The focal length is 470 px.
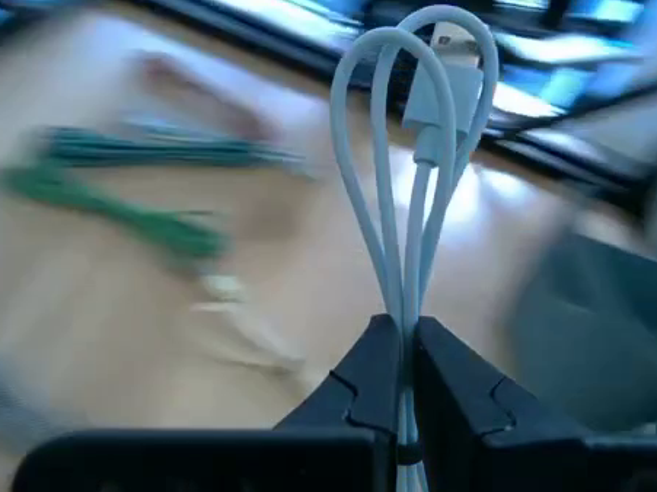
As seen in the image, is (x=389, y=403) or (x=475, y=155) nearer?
(x=389, y=403)

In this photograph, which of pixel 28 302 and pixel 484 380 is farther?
pixel 28 302

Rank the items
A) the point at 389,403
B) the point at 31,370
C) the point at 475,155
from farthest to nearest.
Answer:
the point at 475,155 > the point at 31,370 > the point at 389,403

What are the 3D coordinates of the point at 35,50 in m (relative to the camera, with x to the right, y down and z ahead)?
(-0.268, -0.180, 0.451)

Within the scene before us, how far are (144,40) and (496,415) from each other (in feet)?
1.897

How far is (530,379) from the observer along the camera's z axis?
32.9cm

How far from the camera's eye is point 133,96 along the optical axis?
1.483ft

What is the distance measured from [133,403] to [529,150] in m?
0.567

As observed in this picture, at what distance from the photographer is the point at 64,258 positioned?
0.308m

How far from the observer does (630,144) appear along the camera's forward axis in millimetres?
618

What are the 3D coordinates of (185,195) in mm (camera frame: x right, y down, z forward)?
(-113, -40, 384)

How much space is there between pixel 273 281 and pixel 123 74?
0.909 ft

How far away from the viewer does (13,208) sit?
1.052 feet

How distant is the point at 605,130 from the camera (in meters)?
0.632

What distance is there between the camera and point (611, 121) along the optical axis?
0.623m

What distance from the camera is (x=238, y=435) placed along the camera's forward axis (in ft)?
0.117

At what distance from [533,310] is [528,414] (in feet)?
1.034
